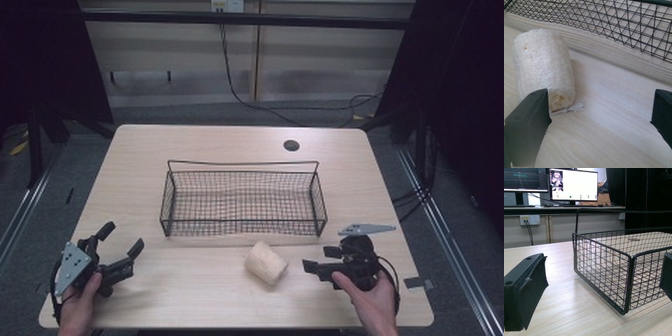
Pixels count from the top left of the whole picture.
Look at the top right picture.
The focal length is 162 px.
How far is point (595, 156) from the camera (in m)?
0.161
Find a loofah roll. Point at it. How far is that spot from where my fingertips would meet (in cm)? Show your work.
Where the fingertips would meet: at (598, 98), depth ≈ 11.2 cm
Loofah roll: at (542, 70), depth ≈ 15.4 cm
Ahead = object depth - fingertip depth = 15.4 - 11.2 = 4.2 cm
Right of the fingertips ≈ -5.1 cm
Down from the fingertips ≈ -2.4 cm
Straight-line distance = √(ahead² + right² + down²) = √(4.2² + (-5.1)² + (-2.4)²) = 7.0 cm
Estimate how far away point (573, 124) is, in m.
0.182
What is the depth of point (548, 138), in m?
0.185
